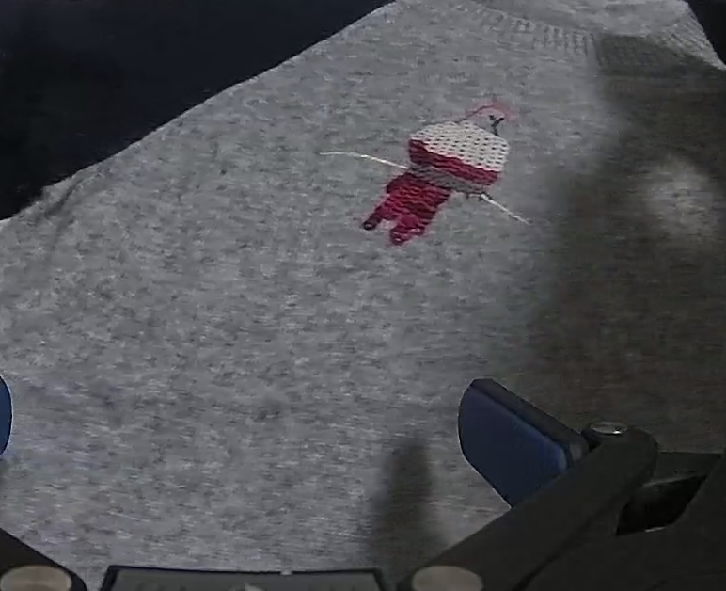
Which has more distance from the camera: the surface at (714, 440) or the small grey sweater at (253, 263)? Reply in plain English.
The small grey sweater at (253, 263), it's more distant.

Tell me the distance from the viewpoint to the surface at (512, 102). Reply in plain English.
Roughly 26.7 cm from the viewpoint.

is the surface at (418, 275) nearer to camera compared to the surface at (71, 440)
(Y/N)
N

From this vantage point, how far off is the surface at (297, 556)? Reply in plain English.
Somewhere near 16.3 cm.

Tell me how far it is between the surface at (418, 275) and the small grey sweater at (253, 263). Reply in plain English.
My estimate is 5.1 cm.

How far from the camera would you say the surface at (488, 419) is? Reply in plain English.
About 13.5 cm from the camera.

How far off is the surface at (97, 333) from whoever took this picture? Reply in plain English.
19.6 cm from the camera.

